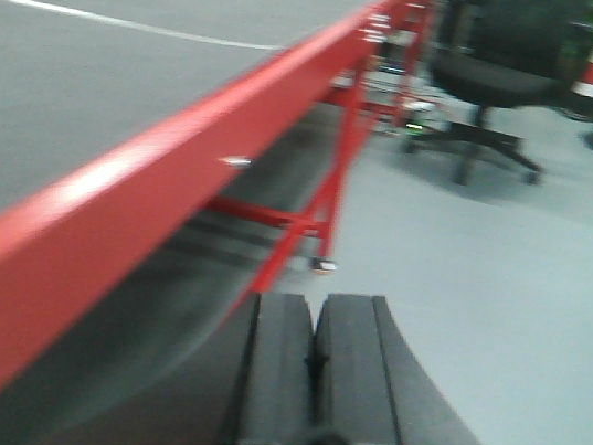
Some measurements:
Q1. how far apart the surface at (178, 406) and the surface at (525, 311)
A rough figure will do. Reply in plain English.
A1. Just about 176 cm.

Q2. Which has more distance from the camera: the surface at (172, 414) or the surface at (525, 311)? Reply in plain English.
A2. The surface at (525, 311) sits farther back.

Q3. What's the depth of the surface at (64, 256) in this frame? A rough figure will do. Reply in plain English.
A3. It's about 36 cm away.

Q4. How far away does the surface at (572, 371) sit from the point where this was shot? A rough figure will do. Reply in plain English.
A4. I'd estimate 146 cm.

Q5. Estimate how far from the lens the surface at (178, 406) is. A rough figure will do. Reply in plain English.
A5. Close to 8 cm.

Q6. The surface at (517, 7) nearer to the lens than the surface at (268, 430)? Reply YES or NO.
A6. NO

Q7. Judging from the image, how far is the surface at (172, 414) from the surface at (64, 256)? A rough figure will do. Reply in plain English.
A7. Around 32 cm.

